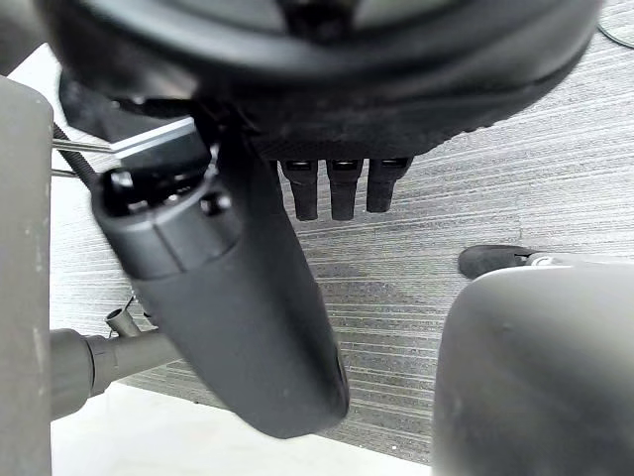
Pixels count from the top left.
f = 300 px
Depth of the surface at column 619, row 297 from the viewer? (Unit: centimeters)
I'd say 13.8 cm.
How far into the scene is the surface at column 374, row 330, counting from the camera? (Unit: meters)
Around 0.644 m.
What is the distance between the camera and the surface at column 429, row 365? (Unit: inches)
The depth is 23.3 in.
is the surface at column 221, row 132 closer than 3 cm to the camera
Nope
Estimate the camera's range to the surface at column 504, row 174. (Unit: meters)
Around 0.534 m.
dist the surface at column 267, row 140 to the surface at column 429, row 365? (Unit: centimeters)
Straight line: 62.7 cm.
